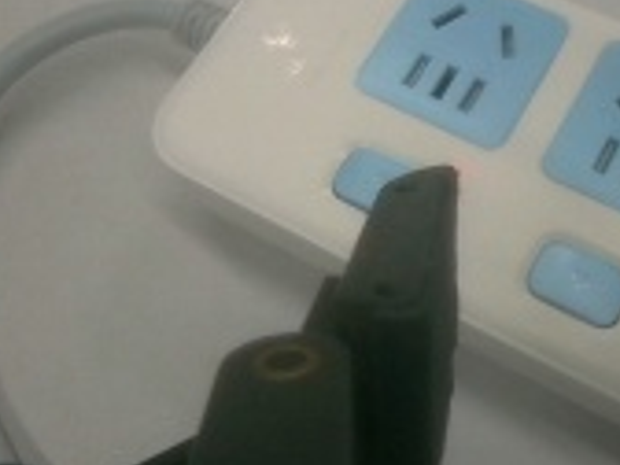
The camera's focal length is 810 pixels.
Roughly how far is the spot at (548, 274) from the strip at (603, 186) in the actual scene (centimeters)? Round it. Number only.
2
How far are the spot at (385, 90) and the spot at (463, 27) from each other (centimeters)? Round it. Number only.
2
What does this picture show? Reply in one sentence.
A dark gripper reaches over a blue button on a white power strip with blue sockets, which lies on a pale surface with its cord curving off to the left.
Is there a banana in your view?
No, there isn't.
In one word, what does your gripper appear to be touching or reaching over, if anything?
Button
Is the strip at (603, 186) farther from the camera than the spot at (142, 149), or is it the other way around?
spot at (142, 149)
